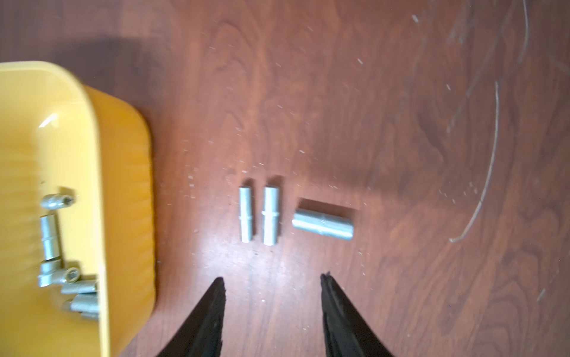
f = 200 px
**Question:** Determine whether the gripper is lined up with the crosswise socket located at (322, 224) to a tolerance of 20 mm. Answer yes or no.
**Answer:** No

**Question:** How much more must the gripper move forward for its fingers to be level with the crosswise socket located at (322, 224)? In millimetres, please.
**Answer:** 65 mm

